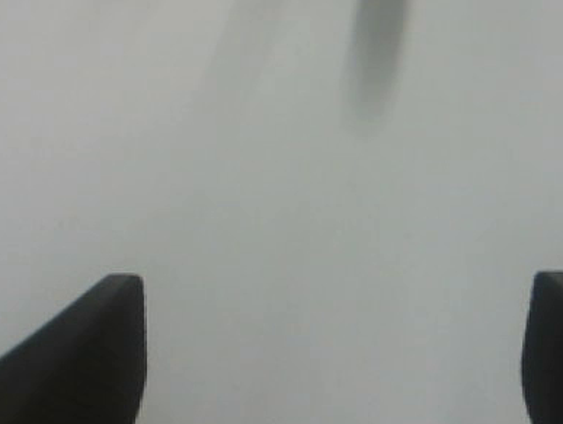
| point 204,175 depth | 41 cm. |
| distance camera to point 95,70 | 45 cm. |
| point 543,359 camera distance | 11 cm. |
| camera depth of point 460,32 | 44 cm. |
